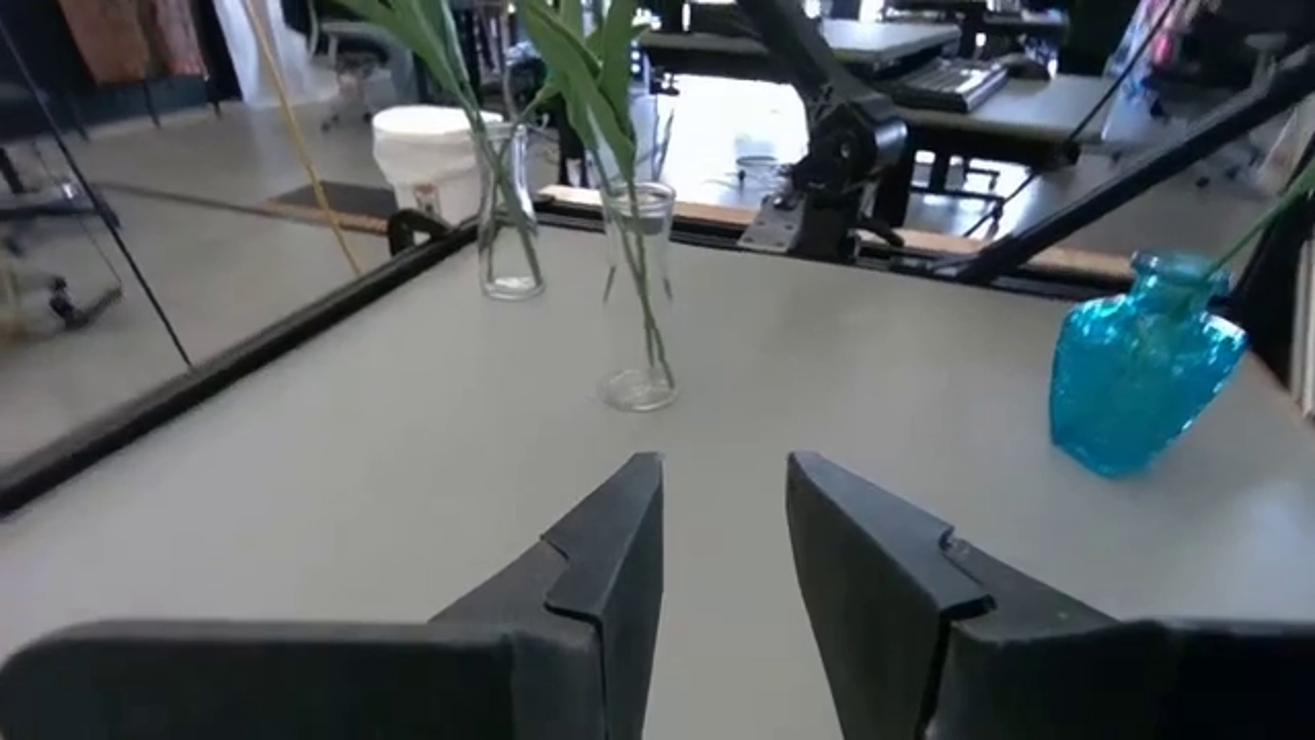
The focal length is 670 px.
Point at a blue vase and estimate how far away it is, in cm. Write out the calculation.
Pixel: (1147, 352)
Endpoints: (1086, 305), (1196, 415)
Apparent size = √((1196 - 1086)² + (415 - 305)²) = 156 px
Actual size ≈ 8.3 cm
Depth = focal length · actual size / apparent size = 670 · 8.3 / 156 = 35.6 cm
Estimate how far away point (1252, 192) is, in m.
3.52
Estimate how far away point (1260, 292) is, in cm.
53.5
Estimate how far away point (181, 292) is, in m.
2.47
